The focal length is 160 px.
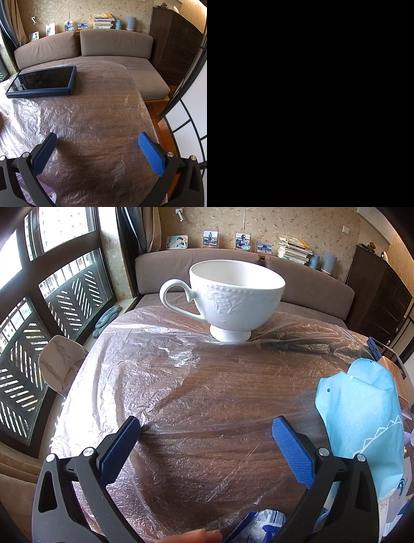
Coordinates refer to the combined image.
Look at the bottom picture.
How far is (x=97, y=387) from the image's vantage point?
0.124m

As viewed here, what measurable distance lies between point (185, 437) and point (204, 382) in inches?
1.85

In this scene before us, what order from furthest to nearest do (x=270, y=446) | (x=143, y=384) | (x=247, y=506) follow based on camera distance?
(x=143, y=384)
(x=270, y=446)
(x=247, y=506)

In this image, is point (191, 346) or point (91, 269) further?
point (91, 269)

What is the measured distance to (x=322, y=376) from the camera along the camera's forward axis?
5.21 inches

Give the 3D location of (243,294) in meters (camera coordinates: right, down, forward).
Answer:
(0.024, -0.053, 0.092)

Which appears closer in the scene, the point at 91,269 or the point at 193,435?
the point at 193,435

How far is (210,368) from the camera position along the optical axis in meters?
0.137

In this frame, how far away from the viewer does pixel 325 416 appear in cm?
9.6

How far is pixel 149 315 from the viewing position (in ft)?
0.611

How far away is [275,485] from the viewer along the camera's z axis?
0.081m

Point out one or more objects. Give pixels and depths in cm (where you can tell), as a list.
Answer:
- pale blue paper bag (362,427)
- crinkled clear plastic table cover (154,361)
- white embossed porcelain cup (233,294): 9.3 cm

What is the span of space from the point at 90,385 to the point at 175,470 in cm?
11.2

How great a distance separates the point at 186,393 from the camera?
0.123 metres

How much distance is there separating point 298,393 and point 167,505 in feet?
0.446

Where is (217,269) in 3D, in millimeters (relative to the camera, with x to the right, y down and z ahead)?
(12, -109, 136)

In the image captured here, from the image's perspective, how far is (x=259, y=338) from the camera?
0.159 m

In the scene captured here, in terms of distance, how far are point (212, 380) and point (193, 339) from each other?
0.171 ft
